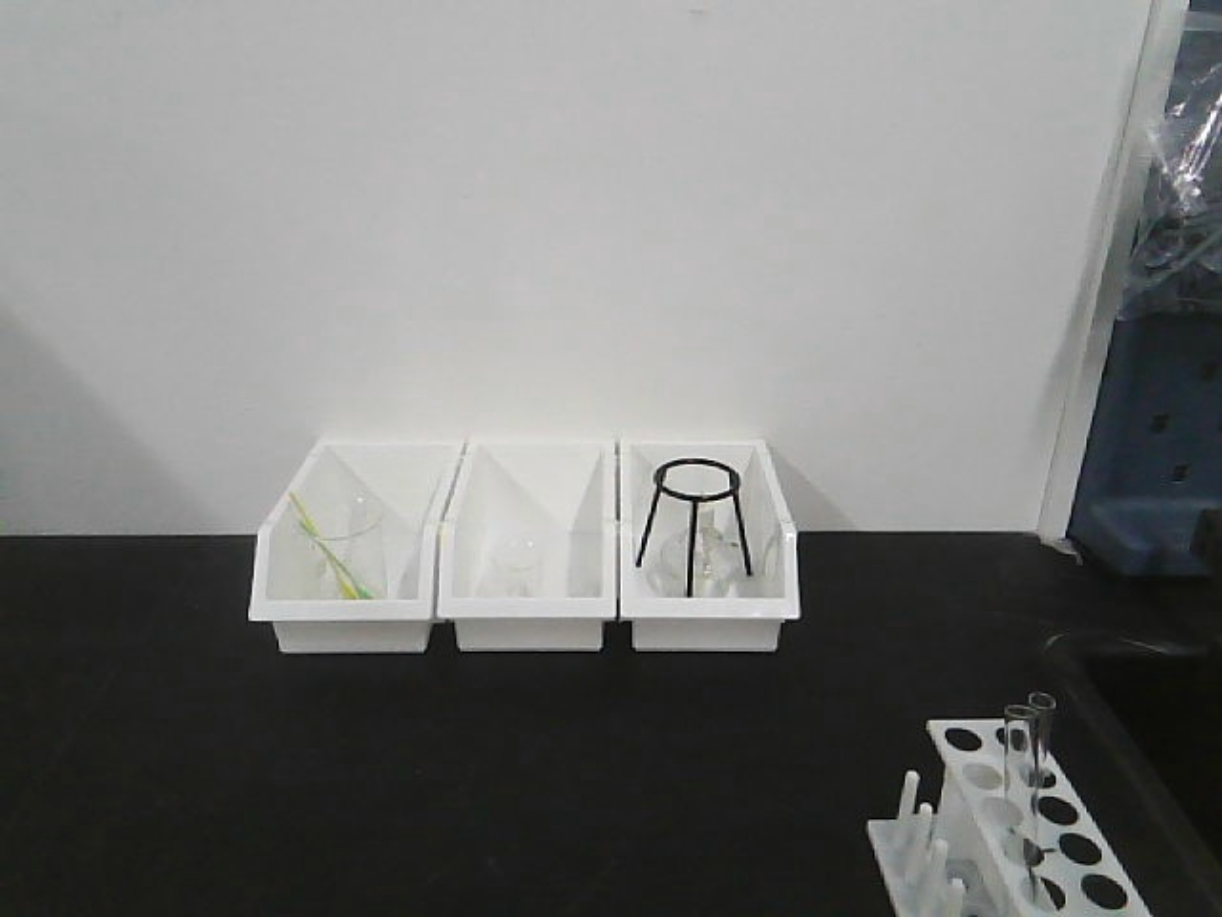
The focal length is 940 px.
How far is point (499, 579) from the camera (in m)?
0.926
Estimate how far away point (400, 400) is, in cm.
96.7
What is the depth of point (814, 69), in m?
0.846
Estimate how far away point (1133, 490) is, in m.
0.983
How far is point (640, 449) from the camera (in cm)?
98.5
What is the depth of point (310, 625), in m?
0.824
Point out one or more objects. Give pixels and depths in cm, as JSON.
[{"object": "clear glass flask", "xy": [718, 572], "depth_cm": 92.0}, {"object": "clear plastic bag of pegs", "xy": [1175, 266], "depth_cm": 82.1}, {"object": "black wire tripod stand", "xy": [732, 488], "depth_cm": 98.7}, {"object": "grey pegboard drying rack", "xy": [1152, 503], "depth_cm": 98.5}, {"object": "clear beaker with yellow stick", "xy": [344, 516], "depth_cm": 99.3}, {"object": "small clear glass beaker", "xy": [520, 553], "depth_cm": 98.2}]
